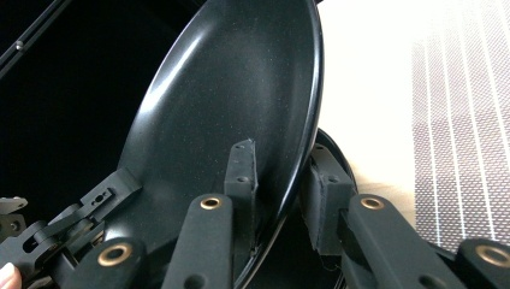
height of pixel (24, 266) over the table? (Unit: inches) around 6.4 inches
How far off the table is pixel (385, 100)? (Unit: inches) around 0.0 inches
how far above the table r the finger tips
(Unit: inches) around 4.9 inches
